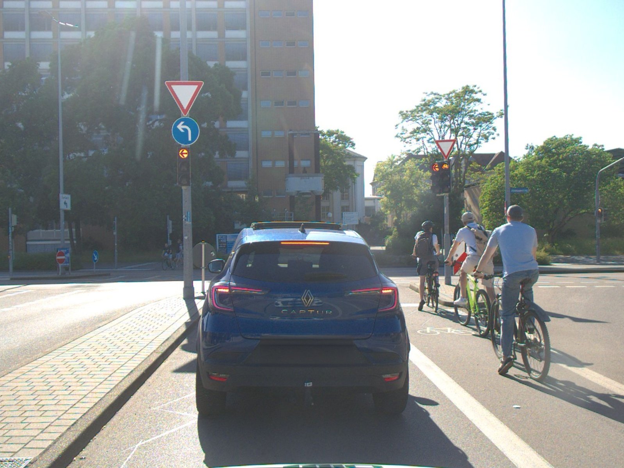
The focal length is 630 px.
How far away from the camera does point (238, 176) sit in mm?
79327

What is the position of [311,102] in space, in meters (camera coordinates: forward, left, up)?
(79.80, 0.13, 15.85)

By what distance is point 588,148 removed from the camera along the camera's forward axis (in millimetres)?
43504

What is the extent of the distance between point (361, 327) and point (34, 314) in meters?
9.88

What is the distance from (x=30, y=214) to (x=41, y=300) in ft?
109

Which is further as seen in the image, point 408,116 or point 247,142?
point 247,142

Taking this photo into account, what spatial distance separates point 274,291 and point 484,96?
69.5 meters

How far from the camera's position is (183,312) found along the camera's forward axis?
36.6 ft

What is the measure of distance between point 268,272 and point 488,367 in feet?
12.0

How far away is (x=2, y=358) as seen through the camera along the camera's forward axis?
7.82 metres

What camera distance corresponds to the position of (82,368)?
652 centimetres

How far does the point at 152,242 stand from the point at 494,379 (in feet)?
171

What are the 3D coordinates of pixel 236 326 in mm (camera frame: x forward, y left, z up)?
(4829, 578, -678)

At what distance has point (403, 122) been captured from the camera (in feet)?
229

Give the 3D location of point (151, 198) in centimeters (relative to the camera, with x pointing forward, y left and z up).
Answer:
(5057, 1292, 275)

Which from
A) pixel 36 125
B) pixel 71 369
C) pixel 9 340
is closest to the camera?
pixel 71 369

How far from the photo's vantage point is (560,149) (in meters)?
45.0

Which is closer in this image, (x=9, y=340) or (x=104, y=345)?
(x=104, y=345)

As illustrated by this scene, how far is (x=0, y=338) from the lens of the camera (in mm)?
9482

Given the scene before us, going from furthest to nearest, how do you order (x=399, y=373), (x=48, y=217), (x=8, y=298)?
(x=48, y=217), (x=8, y=298), (x=399, y=373)

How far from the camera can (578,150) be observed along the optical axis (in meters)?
43.1

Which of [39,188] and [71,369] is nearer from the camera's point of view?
[71,369]

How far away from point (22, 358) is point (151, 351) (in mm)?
1736
